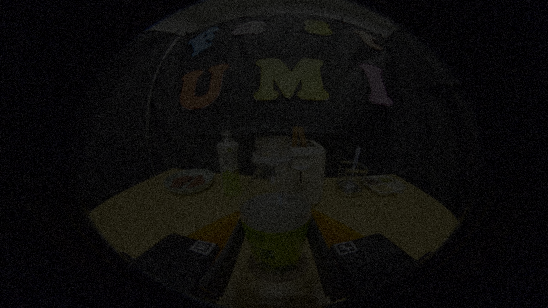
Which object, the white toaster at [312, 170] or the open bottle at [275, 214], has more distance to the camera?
The white toaster.
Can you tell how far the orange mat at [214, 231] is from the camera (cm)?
Depth: 9.0 cm.
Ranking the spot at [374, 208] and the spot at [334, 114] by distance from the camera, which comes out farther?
The spot at [334, 114] is more distant.
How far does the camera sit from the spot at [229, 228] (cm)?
It's about 9.8 cm away.
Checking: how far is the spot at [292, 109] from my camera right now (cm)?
It's 55.6 cm away.
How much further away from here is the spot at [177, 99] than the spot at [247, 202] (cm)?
Close to 45.7 cm.
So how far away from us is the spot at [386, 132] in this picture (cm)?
About 52.6 cm from the camera.
